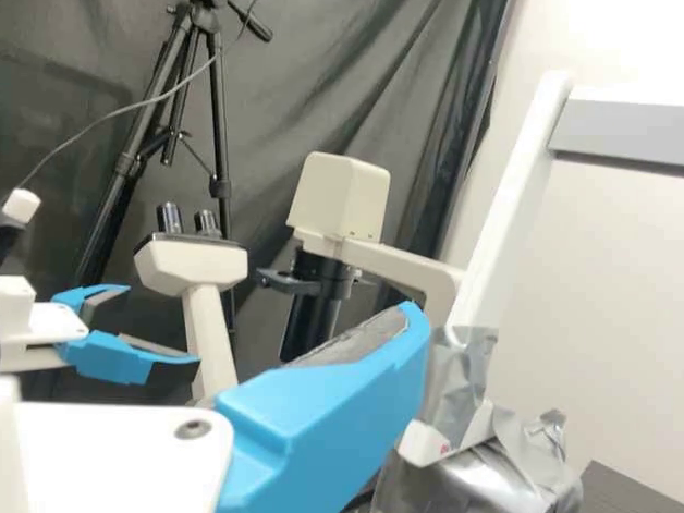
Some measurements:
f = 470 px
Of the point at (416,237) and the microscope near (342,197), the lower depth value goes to the microscope near (342,197).
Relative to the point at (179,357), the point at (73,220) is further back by 0.39 meters.
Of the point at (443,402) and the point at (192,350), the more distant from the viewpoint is the point at (192,350).
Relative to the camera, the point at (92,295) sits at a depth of 0.50 meters.
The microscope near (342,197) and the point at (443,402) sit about 0.18 meters from each other.
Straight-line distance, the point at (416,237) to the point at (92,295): 0.85 meters.
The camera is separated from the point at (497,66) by 1.13 meters.
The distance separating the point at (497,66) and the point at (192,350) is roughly 0.97 meters.
